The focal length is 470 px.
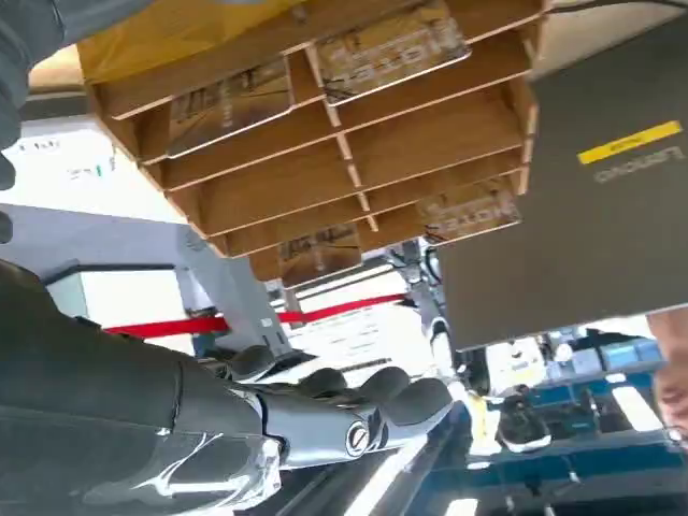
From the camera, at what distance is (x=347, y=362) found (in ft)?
27.181

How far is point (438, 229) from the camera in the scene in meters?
0.285

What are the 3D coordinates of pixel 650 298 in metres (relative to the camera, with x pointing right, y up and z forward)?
(0.210, -0.028, 0.324)

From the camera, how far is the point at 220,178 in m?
0.294

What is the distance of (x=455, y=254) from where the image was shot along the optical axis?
1.371 feet

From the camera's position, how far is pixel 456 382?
7.028ft

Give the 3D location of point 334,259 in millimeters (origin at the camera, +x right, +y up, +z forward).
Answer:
(-6, -1, 295)

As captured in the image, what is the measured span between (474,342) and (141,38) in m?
0.329

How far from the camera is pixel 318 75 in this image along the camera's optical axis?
0.185 meters

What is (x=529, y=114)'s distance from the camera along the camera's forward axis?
9.90 inches

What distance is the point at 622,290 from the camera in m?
0.335

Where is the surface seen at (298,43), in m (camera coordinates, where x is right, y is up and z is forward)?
(-0.019, 0.089, 0.193)

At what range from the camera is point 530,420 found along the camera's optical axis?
7.240 ft
